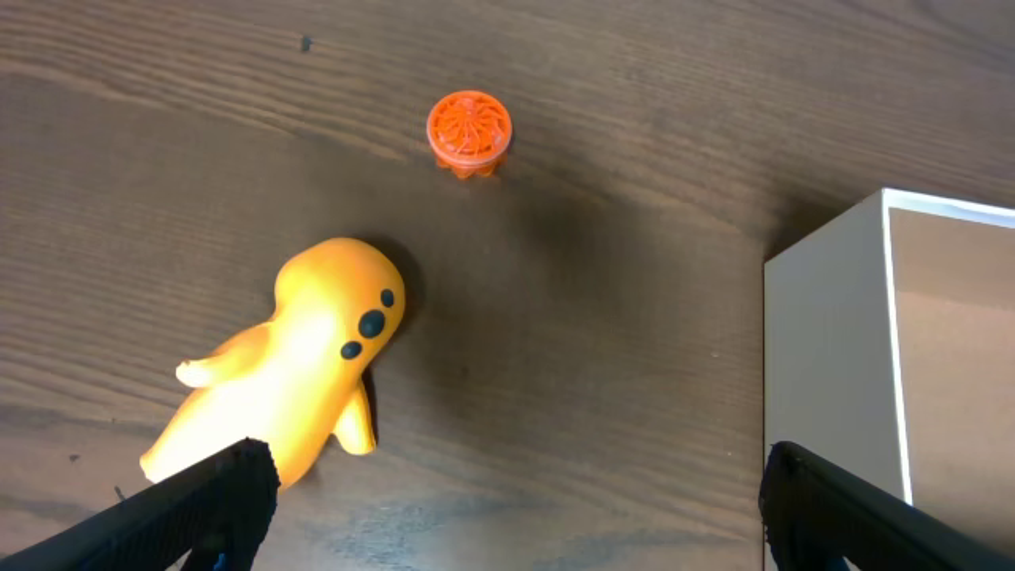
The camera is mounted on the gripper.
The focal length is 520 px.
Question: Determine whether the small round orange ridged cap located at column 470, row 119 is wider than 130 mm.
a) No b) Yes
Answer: a)

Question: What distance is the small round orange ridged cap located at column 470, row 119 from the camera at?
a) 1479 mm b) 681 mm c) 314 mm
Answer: c)

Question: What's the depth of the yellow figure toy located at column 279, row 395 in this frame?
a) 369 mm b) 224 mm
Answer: b)

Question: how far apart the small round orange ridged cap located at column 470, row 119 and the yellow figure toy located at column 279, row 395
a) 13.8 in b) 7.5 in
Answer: b)

